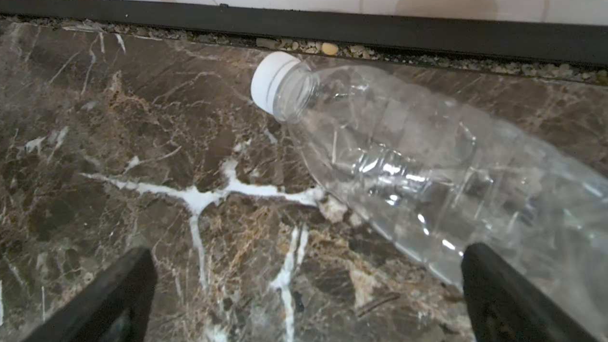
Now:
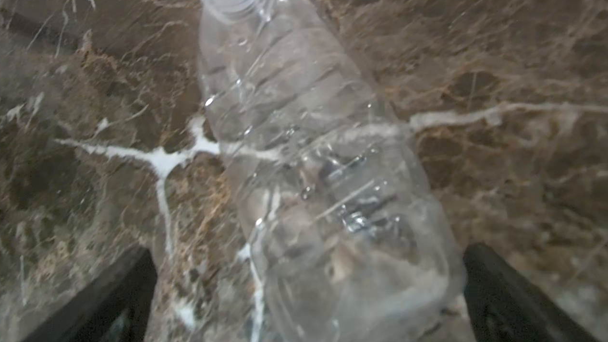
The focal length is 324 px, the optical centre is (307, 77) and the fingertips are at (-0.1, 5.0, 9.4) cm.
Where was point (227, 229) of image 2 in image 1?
[260, 262]
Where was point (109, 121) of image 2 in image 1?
[140, 159]
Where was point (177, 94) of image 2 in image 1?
[211, 138]
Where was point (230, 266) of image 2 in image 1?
[263, 296]
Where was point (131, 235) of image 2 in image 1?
[164, 267]
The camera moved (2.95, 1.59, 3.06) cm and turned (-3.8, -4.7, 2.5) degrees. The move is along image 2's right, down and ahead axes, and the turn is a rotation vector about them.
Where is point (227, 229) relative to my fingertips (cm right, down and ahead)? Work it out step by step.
In image 1: (260, 262)
Lens distortion: small
Without the rotation = (260, 262) rotated by (3.8, 4.7, -2.5) degrees = (295, 234)
Parallax in x = 295 − 227 = 68 px
Pixels from centre = 295 − 307 = -12 px
Depth = (focal length × move right − pixels from centre × move ahead) ÷ parallax = (324 × 2.95 − (-12) × 3.06) ÷ 68 = (955.8 − (-36.72)) ÷ 68 = 992.52 ÷ 68 = 14.6 cm
Right of the camera ≈ -3.6 cm
Down from the camera ≈ 6.4 cm
Offset = (right, down, depth) − fingertips = (-3.6, 6.4, 14.6) − (-0.1, 5.0, 9.4) = (-3.5, 1.4, 5.2) cm
Between the fingers? no
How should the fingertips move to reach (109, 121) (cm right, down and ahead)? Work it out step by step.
In image 1: (140, 159)
Lens distortion: small
Without the rotation = (140, 159) rotated by (3.8, 4.7, -2.5) degrees = (178, 140)
Parallax in x = 178 − 109 = 69 px
Pixels from centre = 178 − 307 = -129 px
Depth = (focal length × move right − pixels from centre × move ahead) ÷ parallax = (324 × 2.95 − (-129) × 3.06) ÷ 69 = (955.8 − (-394.74)) ÷ 69 = 1350.54 ÷ 69 = 19.6 cm
Right of the camera ≈ -12.0 cm
Down from the camera ≈ 2.5 cm
Offset = (right, down, depth) − fingertips = (-12.0, 2.5, 19.6) − (-0.1, 5.0, 9.4) = (-11.9, -2.5, 10.2) cm
Between the fingers? no
